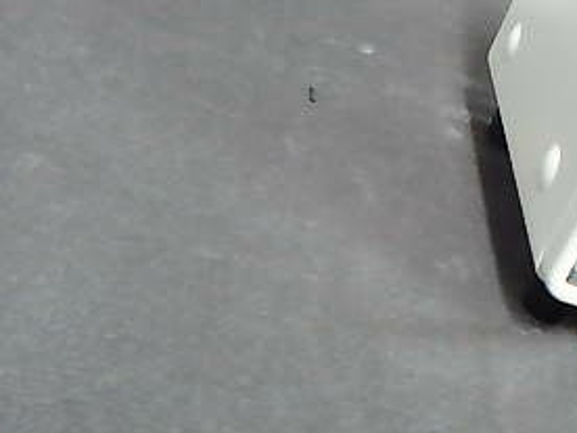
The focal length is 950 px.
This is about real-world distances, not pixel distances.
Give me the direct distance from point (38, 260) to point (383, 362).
About 11.8cm.

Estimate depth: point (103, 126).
About 39.6cm.

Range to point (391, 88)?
About 51.7cm.

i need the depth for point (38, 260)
About 31.9cm.

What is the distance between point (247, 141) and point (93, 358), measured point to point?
About 15.6cm.

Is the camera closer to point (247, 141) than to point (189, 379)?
No.

